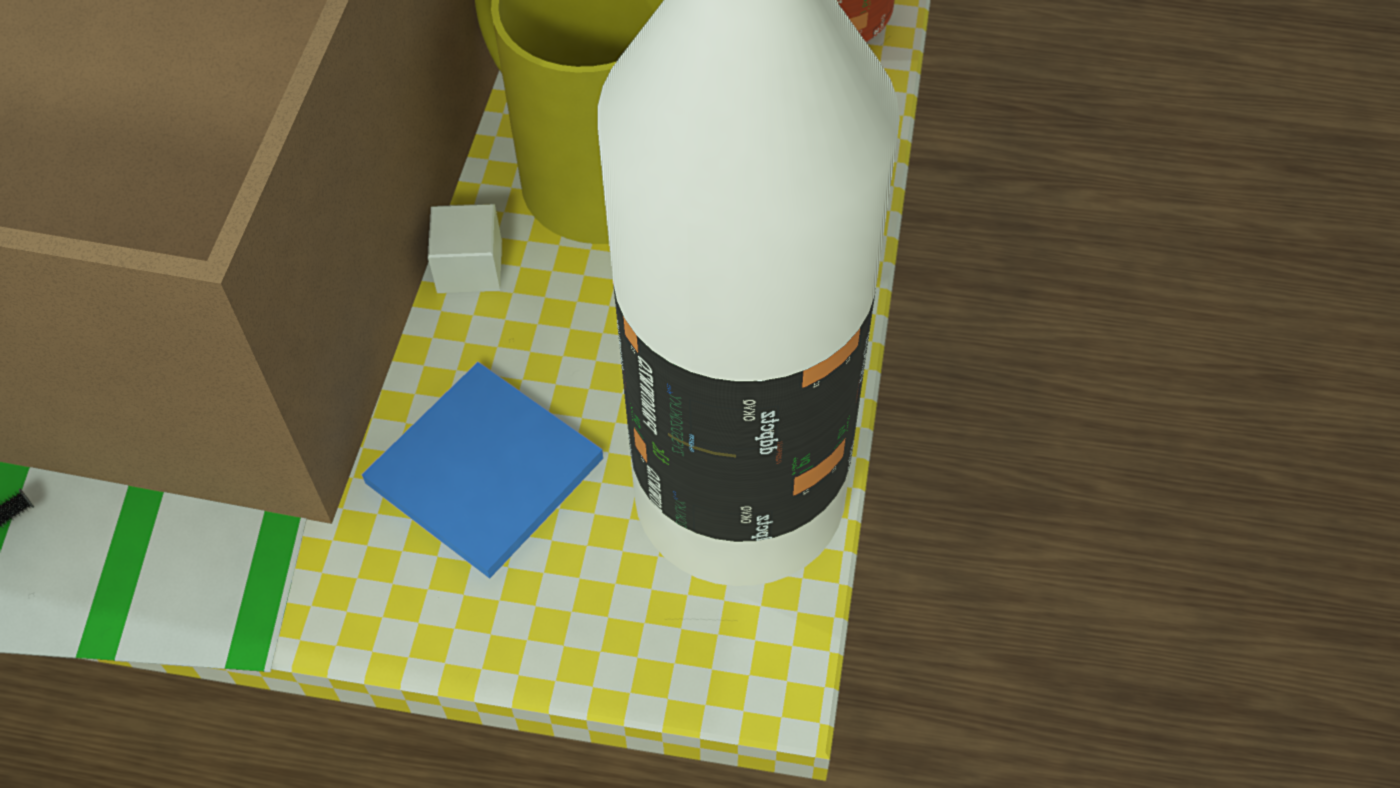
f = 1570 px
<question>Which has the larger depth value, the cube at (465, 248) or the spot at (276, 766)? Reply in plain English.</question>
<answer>Ranking the cube at (465, 248) and the spot at (276, 766) by depth, the farther comes out as the spot at (276, 766).</answer>
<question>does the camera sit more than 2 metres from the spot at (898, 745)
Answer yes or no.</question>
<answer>no</answer>
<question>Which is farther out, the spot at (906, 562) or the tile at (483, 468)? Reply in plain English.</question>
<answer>For the spot at (906, 562) versus the tile at (483, 468), the deeper object is the spot at (906, 562).</answer>
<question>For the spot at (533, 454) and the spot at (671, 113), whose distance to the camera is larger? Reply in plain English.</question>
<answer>Comparing the spot at (533, 454) with the spot at (671, 113), the object at greater depth is the spot at (533, 454).</answer>
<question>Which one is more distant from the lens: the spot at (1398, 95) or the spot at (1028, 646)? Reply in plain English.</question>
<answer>Of the two, the spot at (1398, 95) and the spot at (1028, 646), the farther is the spot at (1398, 95).</answer>
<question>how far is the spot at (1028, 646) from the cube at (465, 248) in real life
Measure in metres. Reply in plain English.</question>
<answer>The distance separating the cube at (465, 248) and the spot at (1028, 646) is roughly 0.82 metres.</answer>
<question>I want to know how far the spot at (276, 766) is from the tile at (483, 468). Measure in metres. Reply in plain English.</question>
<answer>Taking depth into account, the spot at (276, 766) and the tile at (483, 468) are 0.76 metres apart.</answer>
